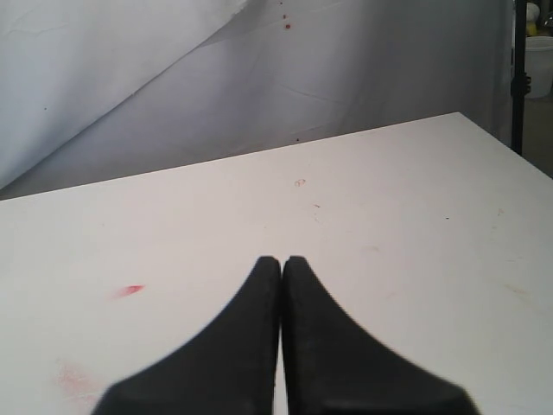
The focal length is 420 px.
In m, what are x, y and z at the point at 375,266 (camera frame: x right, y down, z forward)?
(0.101, 0.077, 0.431)

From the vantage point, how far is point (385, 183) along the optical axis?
0.563 metres

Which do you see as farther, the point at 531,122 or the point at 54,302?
the point at 531,122

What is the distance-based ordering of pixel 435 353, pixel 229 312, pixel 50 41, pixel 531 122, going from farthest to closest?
1. pixel 531 122
2. pixel 50 41
3. pixel 435 353
4. pixel 229 312

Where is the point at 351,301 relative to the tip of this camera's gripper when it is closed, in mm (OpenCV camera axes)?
(69, 70, 276)

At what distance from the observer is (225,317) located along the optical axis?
0.082 meters

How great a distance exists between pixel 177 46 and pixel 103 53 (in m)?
0.152

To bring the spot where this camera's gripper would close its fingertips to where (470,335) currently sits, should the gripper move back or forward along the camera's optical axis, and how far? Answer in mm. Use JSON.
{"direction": "forward", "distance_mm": 225}

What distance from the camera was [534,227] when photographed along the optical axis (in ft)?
1.449

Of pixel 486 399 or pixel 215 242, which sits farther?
pixel 215 242

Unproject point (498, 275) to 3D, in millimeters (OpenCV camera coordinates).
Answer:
(205, 78, 395)

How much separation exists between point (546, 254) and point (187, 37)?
2.460 ft

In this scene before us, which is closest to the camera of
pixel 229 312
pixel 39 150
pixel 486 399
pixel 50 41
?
pixel 229 312

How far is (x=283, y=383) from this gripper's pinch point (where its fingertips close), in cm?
24.9

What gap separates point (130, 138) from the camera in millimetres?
988

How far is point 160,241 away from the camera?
20.99 inches

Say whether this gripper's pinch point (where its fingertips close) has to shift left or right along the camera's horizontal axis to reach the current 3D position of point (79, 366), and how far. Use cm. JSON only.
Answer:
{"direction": "left", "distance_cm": 17.7}

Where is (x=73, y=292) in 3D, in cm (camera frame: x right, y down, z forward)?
(-22.4, 11.4, 47.5)

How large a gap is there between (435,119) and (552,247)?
34.5 centimetres

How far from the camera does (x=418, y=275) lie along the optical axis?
16.19 inches

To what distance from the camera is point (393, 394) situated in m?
0.054

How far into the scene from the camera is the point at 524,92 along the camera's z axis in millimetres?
915

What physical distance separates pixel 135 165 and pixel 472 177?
0.758 meters

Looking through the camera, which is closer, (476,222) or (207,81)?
(476,222)

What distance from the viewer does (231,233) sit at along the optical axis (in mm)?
523

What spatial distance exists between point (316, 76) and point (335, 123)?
120mm

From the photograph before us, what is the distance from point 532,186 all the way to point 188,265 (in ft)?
1.344
